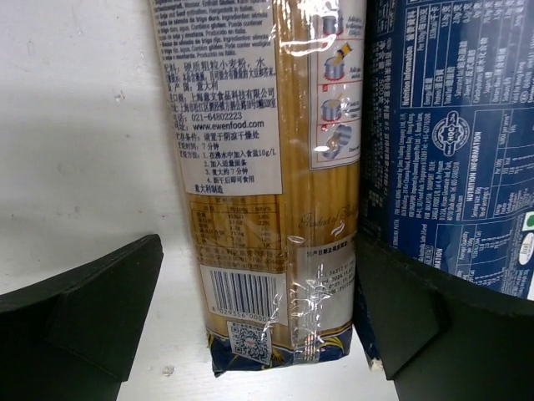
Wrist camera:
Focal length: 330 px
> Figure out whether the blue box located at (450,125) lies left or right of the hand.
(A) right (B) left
A
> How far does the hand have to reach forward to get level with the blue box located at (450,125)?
0.6 cm.
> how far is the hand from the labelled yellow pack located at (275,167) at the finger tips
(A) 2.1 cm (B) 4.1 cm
B
